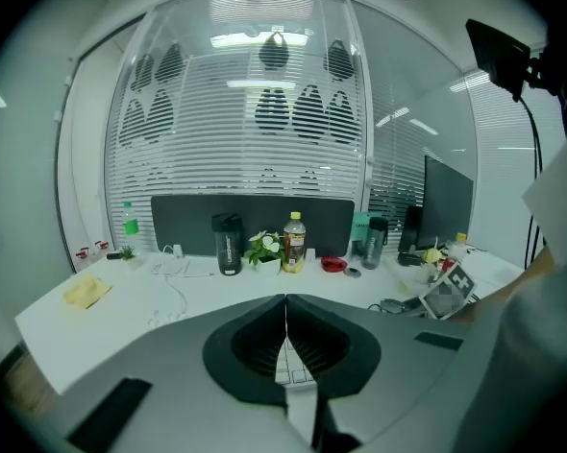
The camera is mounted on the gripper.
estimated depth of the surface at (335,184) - 552 mm
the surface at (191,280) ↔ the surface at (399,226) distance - 918 mm
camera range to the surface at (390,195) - 578 mm
